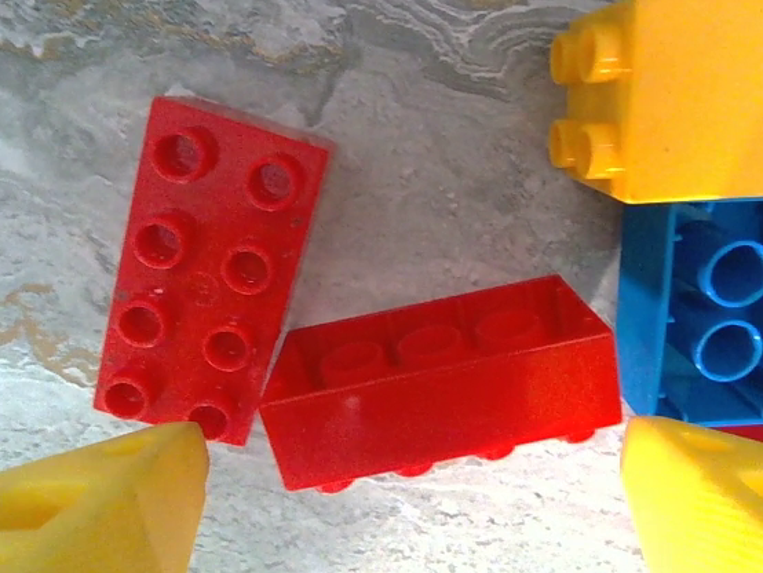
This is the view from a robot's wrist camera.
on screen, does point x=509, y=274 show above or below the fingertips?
Above.
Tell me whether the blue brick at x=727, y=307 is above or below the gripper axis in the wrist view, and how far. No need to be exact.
Up by 14 millimeters.
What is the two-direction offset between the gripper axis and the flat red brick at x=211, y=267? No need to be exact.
Left by 37 millimeters and up by 25 millimeters.
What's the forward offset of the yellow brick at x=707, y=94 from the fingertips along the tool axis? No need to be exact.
16 millimeters.
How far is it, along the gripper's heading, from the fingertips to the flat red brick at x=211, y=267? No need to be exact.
19 millimeters.
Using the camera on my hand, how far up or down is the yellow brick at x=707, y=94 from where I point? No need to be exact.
Up by 57 millimeters.
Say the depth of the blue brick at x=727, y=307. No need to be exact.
107 millimeters.
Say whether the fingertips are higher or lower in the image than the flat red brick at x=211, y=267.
Lower.
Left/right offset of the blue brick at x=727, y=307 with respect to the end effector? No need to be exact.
Right by 63 millimeters.
